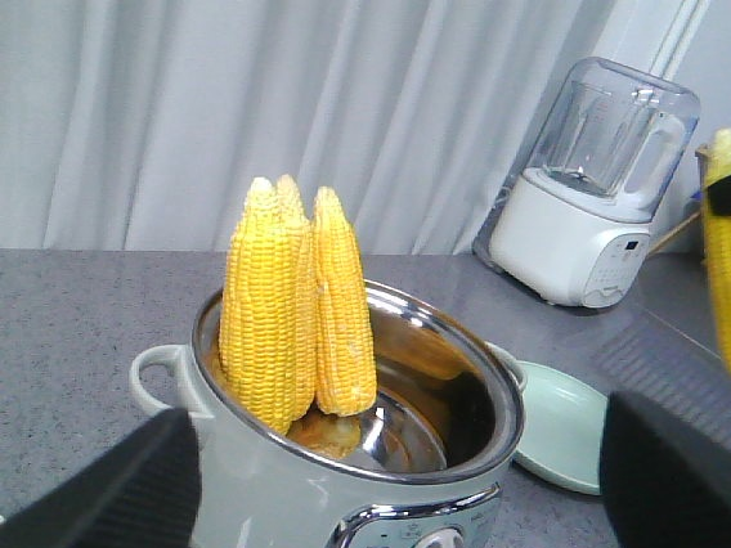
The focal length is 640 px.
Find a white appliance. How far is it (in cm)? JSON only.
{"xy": [570, 234], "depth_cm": 96.1}
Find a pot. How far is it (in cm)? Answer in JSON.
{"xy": [364, 533], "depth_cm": 35.8}
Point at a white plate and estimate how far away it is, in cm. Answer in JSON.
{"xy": [559, 447], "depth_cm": 67.0}
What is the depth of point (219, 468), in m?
0.373
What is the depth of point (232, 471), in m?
0.369
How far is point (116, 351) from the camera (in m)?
0.594
